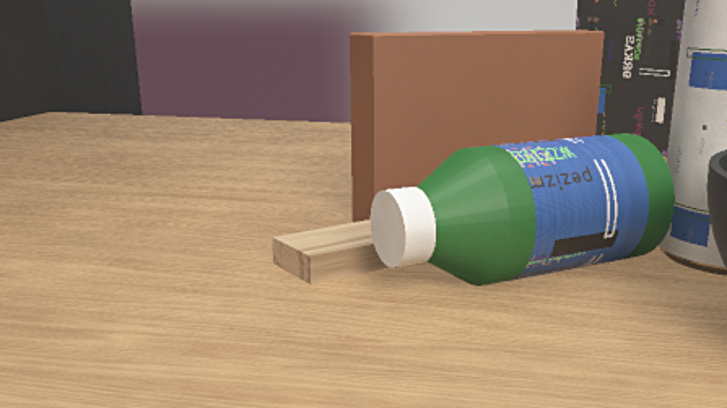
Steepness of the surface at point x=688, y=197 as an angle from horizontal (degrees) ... 90 deg
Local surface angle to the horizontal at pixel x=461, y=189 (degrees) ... 48 deg
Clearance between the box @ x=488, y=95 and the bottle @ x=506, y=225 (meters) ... 0.06 metres
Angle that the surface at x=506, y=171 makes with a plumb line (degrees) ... 52 deg
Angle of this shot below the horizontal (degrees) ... 14 deg
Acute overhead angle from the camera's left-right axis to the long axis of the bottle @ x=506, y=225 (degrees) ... 25 deg
